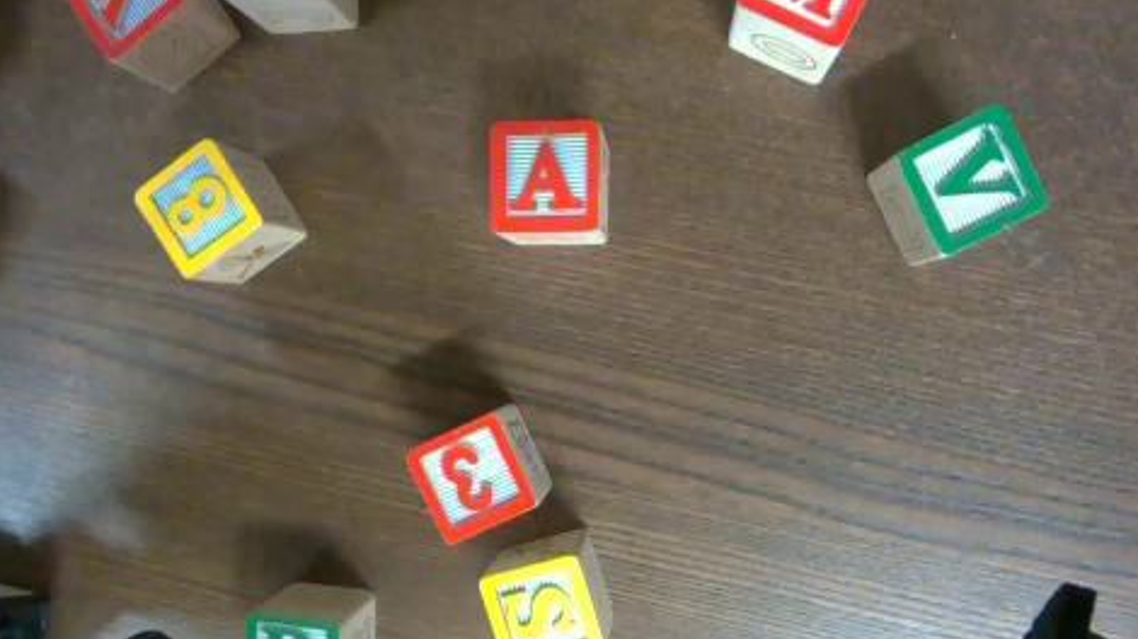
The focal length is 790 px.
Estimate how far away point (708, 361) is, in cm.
24.4
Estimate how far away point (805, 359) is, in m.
0.24
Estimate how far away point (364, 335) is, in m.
0.26
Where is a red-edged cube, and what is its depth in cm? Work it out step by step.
Pixel: (480, 470)
Opposite edges: (459, 430), (503, 521)
Apparent size = √((503 − 459)² + (521 − 430)²) = 101 px
Real size ≈ 2.9 cm
Depth = focal length × real size / apparent size = 790 × 2.9 / 101 = 22.7 cm
